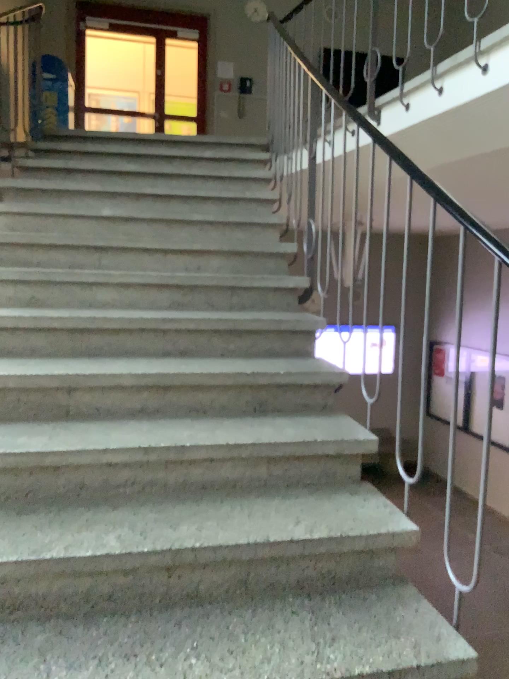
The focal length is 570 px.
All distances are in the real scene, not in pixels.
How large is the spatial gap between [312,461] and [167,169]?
8.44ft

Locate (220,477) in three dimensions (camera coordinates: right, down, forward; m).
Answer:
(-0.10, 0.44, 1.71)

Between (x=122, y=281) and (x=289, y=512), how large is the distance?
54.6 inches

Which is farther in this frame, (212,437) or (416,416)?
(212,437)

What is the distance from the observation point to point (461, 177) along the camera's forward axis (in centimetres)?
356

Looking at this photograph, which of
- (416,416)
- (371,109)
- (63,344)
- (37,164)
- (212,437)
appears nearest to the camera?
(416,416)

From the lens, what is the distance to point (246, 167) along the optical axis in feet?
12.6

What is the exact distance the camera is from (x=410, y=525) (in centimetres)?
154

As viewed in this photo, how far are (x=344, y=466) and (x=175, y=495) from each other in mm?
540

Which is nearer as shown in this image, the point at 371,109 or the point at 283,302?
the point at 283,302

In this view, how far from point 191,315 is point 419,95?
5.26 feet

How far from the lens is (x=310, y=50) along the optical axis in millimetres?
3873

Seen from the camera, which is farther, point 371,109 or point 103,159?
point 103,159

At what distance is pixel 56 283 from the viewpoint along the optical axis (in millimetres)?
2482

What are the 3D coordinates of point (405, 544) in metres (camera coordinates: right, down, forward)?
(0.40, 0.56, 1.51)

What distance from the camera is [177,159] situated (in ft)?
12.8

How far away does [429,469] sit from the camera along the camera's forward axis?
1572mm

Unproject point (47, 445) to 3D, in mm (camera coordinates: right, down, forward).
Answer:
(-591, 326, 1641)

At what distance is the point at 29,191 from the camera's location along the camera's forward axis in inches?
132

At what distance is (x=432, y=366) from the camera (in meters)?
1.50

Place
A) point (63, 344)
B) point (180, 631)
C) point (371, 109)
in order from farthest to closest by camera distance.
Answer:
1. point (371, 109)
2. point (63, 344)
3. point (180, 631)

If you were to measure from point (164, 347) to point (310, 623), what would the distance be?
1167 millimetres

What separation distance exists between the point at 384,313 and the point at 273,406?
52 centimetres
